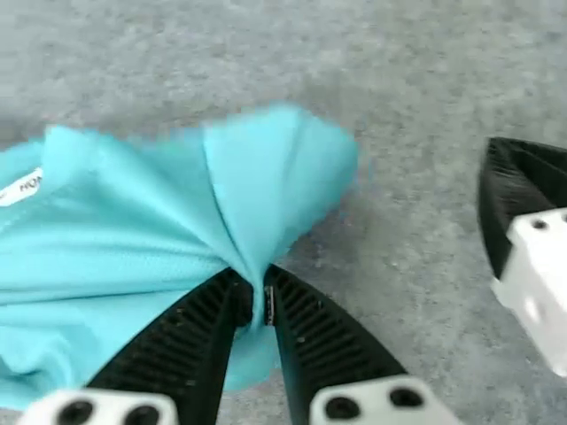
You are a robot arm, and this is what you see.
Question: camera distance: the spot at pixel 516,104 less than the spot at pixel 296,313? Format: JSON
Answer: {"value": false}

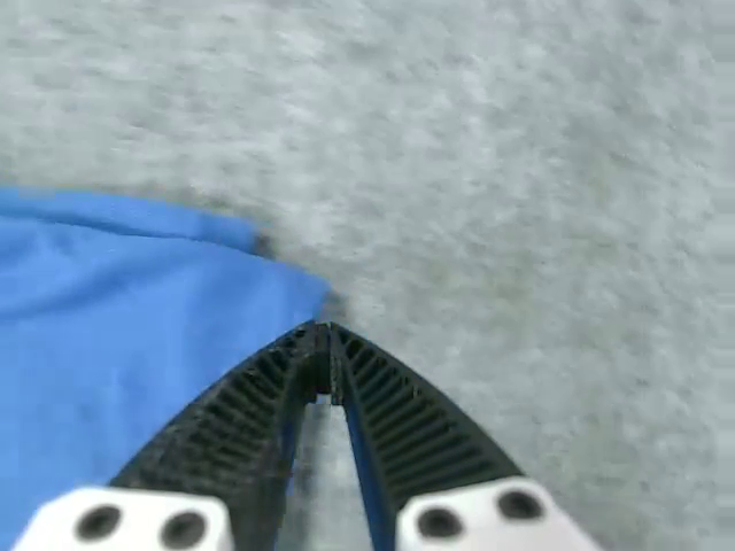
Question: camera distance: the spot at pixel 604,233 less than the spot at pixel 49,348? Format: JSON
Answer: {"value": false}

